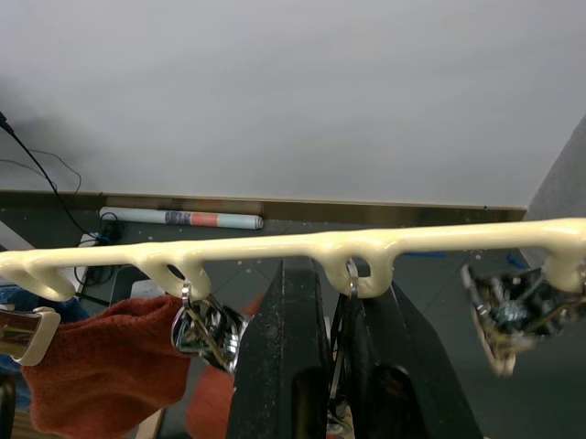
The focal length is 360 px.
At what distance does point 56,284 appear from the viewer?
0.273 feet

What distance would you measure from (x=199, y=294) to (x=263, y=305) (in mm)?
17

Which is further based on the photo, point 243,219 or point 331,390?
point 243,219

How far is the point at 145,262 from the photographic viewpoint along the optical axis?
0.07 meters

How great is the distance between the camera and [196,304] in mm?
91

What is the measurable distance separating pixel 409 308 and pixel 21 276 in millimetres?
86

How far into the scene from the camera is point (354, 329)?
2.80 inches

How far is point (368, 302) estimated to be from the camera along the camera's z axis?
7.3cm

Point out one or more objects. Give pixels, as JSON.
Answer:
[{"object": "metal clip", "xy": [351, 275]}]

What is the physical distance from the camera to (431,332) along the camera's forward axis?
67 mm

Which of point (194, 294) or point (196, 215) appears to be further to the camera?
point (196, 215)

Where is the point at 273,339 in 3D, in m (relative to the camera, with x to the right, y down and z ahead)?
(-0.004, 0.022, 0.065)

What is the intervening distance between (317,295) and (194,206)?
116.7 cm

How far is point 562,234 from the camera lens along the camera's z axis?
0.206 feet

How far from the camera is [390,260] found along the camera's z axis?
0.07 metres

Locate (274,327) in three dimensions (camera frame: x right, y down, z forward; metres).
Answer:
(-0.003, 0.020, 0.067)

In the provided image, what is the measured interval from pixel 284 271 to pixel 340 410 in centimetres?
3.1
